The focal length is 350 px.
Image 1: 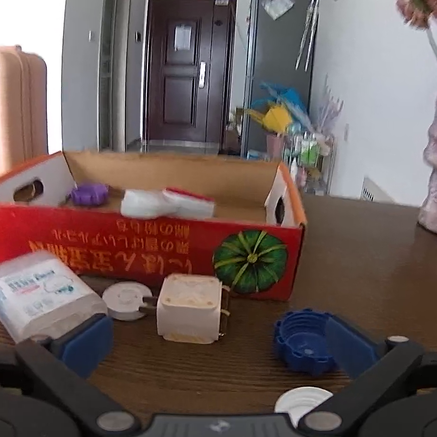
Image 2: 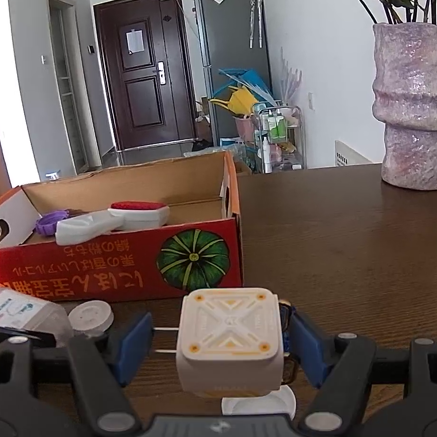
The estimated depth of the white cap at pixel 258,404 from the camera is 17.9 centimeters.
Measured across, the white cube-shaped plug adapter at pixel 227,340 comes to 3.8 centimeters.
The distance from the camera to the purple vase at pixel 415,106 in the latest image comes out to 40.0 centimeters.
